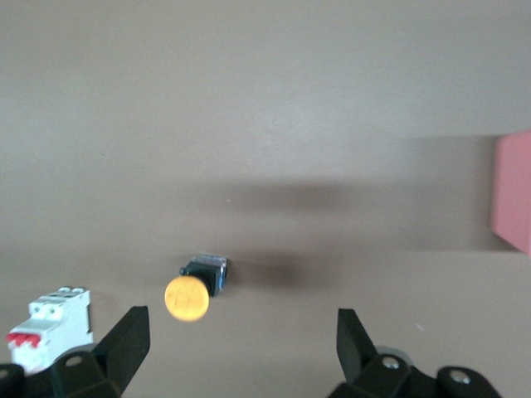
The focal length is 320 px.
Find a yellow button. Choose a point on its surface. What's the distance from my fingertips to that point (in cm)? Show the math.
Where the fingertips would meet: pixel (246, 317), depth: about 16.4 cm
Yellow button: pixel (187, 293), depth: about 26.8 cm
Ahead = object depth - fingertip depth = 26.8 - 16.4 = 10.4 cm
Right of the fingertips: about -5.6 cm
Down from the fingertips: about 1.9 cm
Straight-line distance = sqrt(ahead^2 + right^2 + down^2) = sqrt(10.4^2 + (-5.6)^2 + 1.9^2) = 12.0 cm
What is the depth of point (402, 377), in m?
0.098
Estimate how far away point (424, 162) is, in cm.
30.8
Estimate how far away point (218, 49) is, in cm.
31.4
